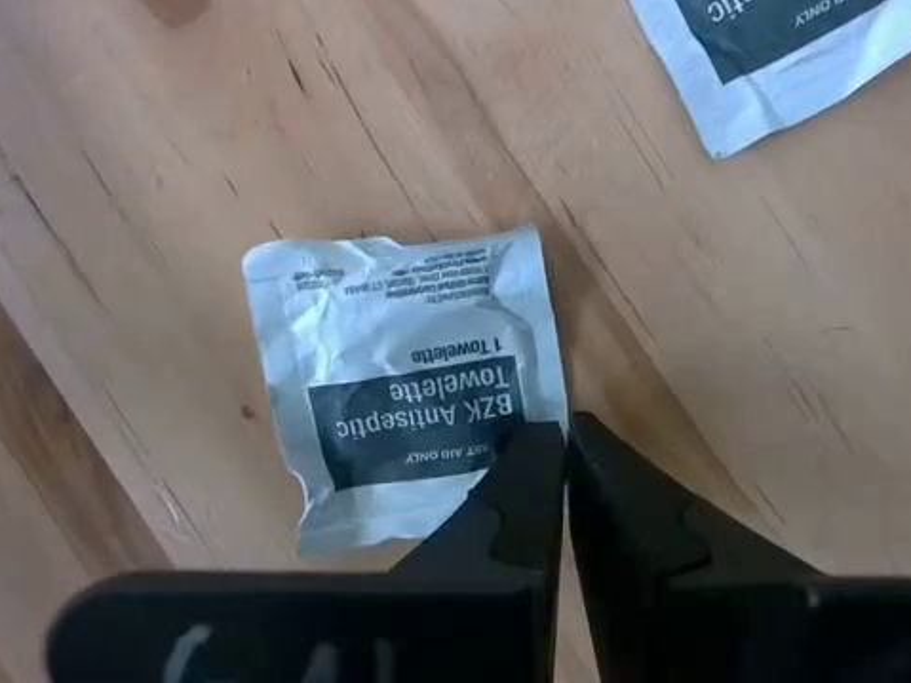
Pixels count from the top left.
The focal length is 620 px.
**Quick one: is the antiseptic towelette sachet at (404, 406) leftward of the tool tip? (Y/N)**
Y

